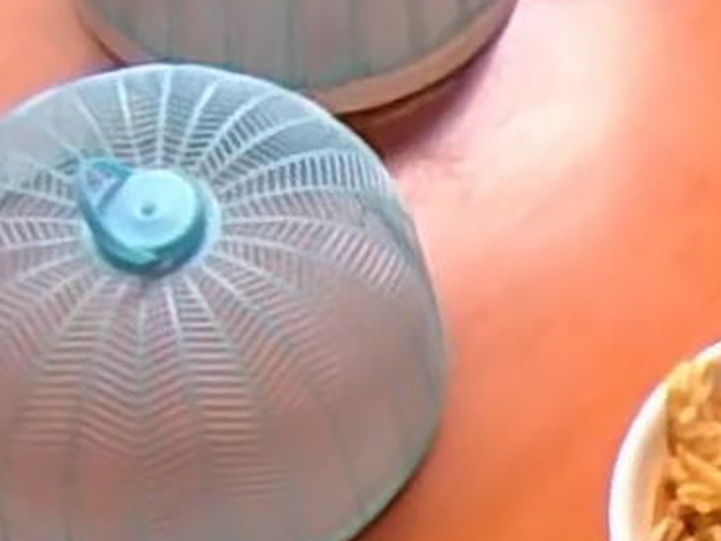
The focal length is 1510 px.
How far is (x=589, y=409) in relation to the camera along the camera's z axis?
2.256 ft

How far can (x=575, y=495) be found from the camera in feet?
2.150

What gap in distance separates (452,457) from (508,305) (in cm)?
8.9

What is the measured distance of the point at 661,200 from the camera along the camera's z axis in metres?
0.758

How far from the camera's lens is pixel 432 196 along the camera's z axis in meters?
0.750

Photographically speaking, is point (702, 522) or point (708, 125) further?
point (708, 125)

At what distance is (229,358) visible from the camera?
591mm

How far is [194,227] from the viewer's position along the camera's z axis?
0.609 m

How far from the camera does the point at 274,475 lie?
1.975ft

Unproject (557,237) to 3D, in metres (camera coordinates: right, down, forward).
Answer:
(0.098, -0.017, 0.745)

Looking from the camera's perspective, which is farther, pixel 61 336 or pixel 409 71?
pixel 409 71

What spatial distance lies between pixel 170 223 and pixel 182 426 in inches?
3.18

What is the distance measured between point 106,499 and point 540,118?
1.019 ft

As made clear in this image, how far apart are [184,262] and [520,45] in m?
0.283

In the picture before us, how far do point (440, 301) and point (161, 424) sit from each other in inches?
6.64

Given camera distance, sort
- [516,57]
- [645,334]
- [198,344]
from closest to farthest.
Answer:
1. [198,344]
2. [645,334]
3. [516,57]

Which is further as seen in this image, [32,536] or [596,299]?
[596,299]

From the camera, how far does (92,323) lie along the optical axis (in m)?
0.597

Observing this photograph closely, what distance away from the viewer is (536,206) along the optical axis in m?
0.753

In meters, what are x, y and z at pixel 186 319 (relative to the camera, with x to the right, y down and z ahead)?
(-0.067, 0.019, 0.594)

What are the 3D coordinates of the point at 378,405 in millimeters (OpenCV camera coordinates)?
(7, 56, 625)

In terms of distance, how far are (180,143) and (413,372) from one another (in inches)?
5.45

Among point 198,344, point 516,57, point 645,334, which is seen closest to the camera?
point 198,344
